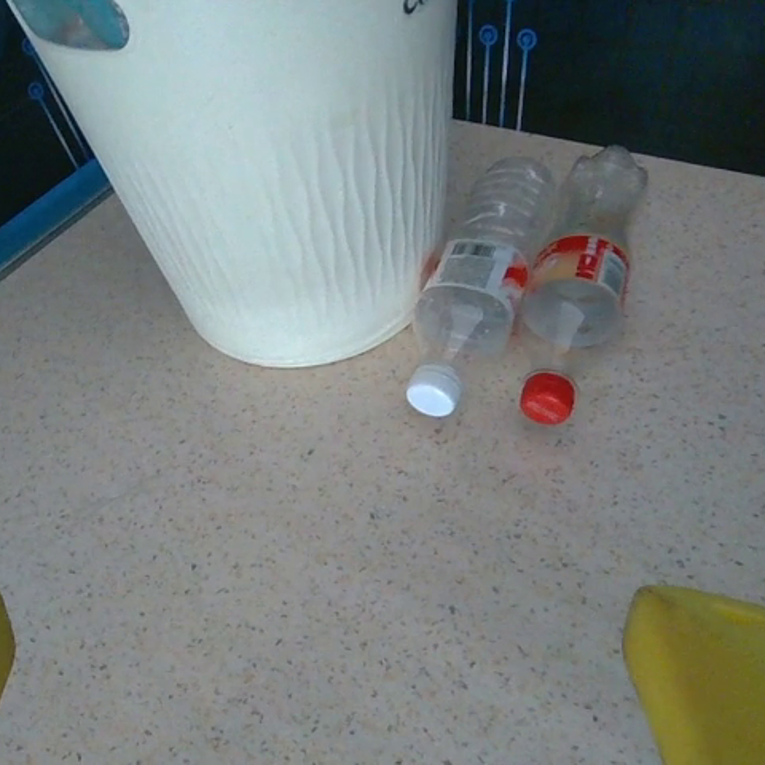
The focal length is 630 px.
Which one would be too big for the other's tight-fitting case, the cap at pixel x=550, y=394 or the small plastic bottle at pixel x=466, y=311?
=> The small plastic bottle
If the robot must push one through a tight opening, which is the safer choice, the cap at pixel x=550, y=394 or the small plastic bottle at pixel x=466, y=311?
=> The cap
